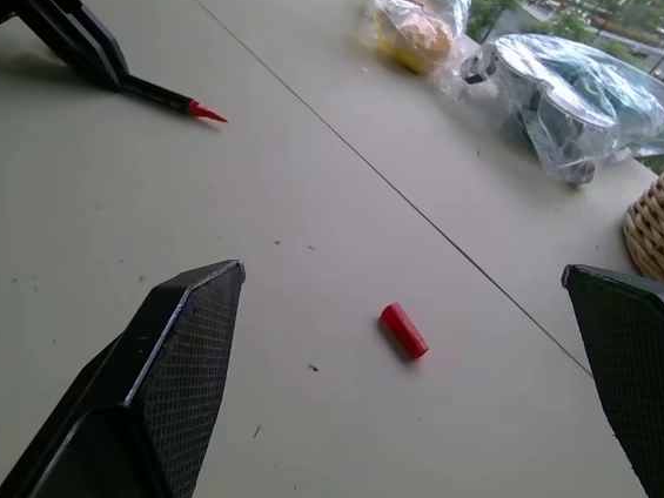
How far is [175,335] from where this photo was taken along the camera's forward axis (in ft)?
0.225

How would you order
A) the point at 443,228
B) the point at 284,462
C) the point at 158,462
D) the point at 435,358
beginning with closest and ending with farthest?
the point at 158,462 → the point at 284,462 → the point at 435,358 → the point at 443,228

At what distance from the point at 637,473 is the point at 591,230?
1.327ft

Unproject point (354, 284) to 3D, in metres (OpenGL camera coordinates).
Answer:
(0.013, -0.021, -0.276)

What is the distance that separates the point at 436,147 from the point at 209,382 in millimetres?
397

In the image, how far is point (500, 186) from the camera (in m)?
0.430

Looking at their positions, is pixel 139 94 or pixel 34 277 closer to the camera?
pixel 34 277

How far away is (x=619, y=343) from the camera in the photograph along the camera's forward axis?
0.267 ft

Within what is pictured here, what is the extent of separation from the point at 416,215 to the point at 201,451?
295mm

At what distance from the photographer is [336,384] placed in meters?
0.224

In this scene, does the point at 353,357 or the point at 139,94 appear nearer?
the point at 353,357

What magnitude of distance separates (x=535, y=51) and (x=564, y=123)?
104 mm

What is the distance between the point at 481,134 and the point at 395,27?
0.148 meters

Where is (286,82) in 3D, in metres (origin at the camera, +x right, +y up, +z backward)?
(-0.042, 0.152, -0.424)

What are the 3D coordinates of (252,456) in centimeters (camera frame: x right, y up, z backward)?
(-3.2, -8.4, -18.6)

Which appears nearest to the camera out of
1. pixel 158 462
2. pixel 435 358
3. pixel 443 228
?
pixel 158 462

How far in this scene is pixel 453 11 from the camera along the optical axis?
21.18 inches

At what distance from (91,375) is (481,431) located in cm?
21.5

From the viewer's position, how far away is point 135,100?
12.85 inches

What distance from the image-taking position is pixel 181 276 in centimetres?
8.6

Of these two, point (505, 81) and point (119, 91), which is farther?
point (505, 81)

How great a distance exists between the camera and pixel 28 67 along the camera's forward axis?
1.009 feet

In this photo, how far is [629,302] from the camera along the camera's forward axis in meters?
0.079
